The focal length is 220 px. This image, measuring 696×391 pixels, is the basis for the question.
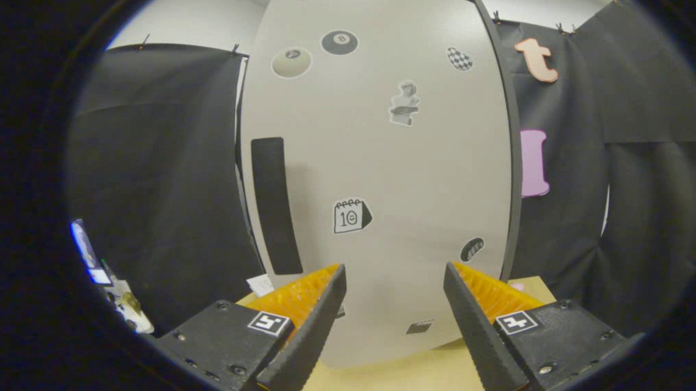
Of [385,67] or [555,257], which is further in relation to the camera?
[555,257]

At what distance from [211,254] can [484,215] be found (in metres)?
1.176

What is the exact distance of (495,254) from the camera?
1.031 feet

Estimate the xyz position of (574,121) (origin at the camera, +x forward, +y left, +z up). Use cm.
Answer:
(52.0, -92.5, 35.8)

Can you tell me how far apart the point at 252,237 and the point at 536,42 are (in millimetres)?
1850

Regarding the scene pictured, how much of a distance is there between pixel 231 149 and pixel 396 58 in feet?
3.606

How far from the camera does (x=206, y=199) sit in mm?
965

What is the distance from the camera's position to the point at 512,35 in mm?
535

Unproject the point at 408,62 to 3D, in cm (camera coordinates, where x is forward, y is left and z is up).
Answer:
(22.4, -6.6, 18.8)

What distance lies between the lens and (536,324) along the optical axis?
4.8cm

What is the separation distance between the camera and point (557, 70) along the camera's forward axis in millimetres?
489

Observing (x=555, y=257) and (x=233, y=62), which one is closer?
(x=555, y=257)

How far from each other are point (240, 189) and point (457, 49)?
1.181 meters

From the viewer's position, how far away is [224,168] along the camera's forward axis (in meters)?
1.045

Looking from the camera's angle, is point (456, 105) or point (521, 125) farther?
point (521, 125)

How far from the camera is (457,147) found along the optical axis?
0.854ft

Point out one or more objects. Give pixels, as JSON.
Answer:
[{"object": "dark narrow band", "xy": [515, 156]}, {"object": "shoe cabinet door", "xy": [384, 156]}, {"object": "dark upright handle strip", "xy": [275, 204]}, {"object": "yellow tabletop", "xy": [424, 378]}, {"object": "calendar", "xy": [352, 215]}]

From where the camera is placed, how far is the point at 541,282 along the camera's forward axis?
572mm
